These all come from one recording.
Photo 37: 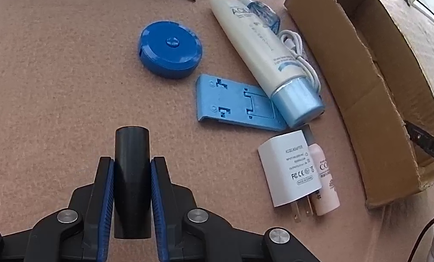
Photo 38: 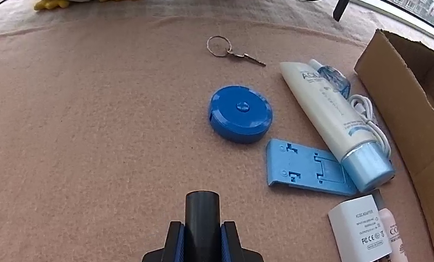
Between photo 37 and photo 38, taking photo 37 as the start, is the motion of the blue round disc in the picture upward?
no

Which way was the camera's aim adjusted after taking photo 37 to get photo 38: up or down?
up

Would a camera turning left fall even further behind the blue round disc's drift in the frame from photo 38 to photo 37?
no

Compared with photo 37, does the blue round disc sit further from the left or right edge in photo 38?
left

